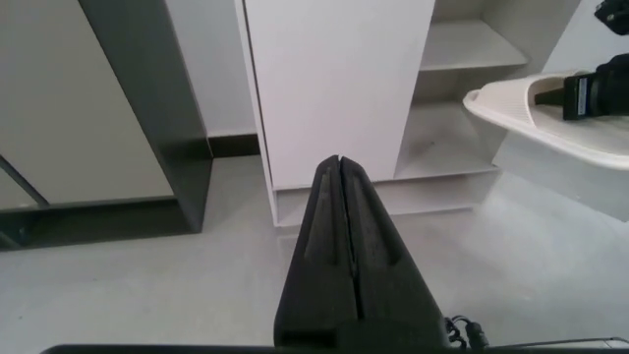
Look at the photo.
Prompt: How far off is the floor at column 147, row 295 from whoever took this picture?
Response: Approx. 25.1 inches.

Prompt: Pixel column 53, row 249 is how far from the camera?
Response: Approx. 27.8 inches.

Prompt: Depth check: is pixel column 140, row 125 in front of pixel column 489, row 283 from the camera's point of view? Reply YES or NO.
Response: YES.

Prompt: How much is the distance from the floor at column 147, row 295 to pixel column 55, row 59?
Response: Approx. 17.6 inches.

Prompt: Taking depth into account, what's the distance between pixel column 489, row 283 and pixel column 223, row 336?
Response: Approx. 21.3 inches.

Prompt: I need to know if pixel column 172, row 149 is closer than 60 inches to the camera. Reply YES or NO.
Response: YES.

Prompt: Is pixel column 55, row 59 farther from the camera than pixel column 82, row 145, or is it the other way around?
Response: Pixel column 82, row 145.

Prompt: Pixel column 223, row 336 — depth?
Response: Approx. 23.1 inches.

